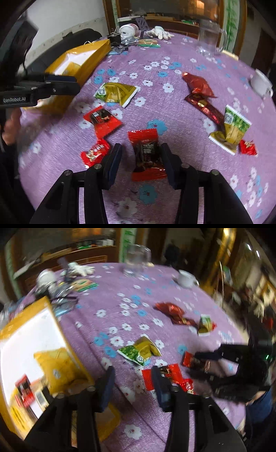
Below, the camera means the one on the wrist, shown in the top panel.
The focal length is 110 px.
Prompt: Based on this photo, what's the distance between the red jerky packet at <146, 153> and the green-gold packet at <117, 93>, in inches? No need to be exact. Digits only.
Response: 4

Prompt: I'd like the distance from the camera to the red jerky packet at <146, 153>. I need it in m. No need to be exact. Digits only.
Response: 0.11

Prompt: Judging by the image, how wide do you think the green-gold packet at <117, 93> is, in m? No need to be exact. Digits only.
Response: 0.03

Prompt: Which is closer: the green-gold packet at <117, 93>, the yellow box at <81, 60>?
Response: green-gold packet

